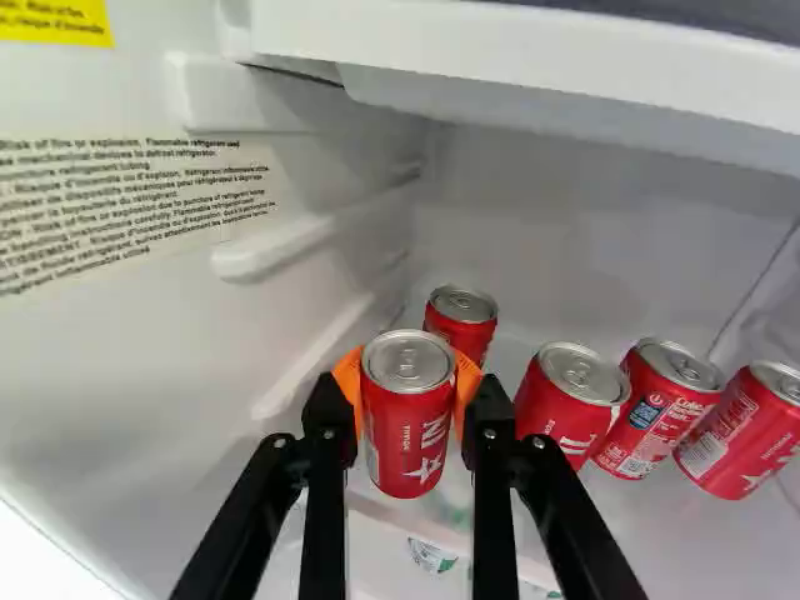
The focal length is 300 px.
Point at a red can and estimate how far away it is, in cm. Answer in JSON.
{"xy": [409, 431], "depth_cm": 16.3}
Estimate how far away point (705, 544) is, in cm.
20.2
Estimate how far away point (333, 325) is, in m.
0.22
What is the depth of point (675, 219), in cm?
28.7
